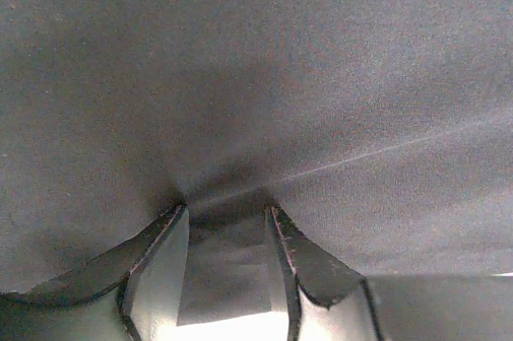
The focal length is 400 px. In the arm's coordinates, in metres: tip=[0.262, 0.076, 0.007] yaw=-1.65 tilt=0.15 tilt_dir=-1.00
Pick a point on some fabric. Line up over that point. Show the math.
Fabric: pixel (363, 76)
Where the gripper would land: (224, 212)
Offset right in the image ≈ 0.042 m
Offset up in the image ≈ 0.056 m
Image right, in the arm's axes = (cos(yaw), sin(yaw)) = (cos(-1.65), sin(-1.65)) = (-0.079, -0.997)
Image up, in the arm's axes = (-sin(yaw), cos(yaw)) = (0.997, -0.079)
Move = offset right × image right + offset up × image up = 0.042 × (-0.079, -0.997) + 0.056 × (0.997, -0.079) = (0.053, -0.046) m
New position = tip + move = (0.262, 0.076) + (0.053, -0.046) = (0.315, 0.030) m
Length of the move = √(0.053² + (-0.046)²) = 0.070 m
Lined up before moving (within 0.02 m)? 0.070 ≥ 0.02, so no
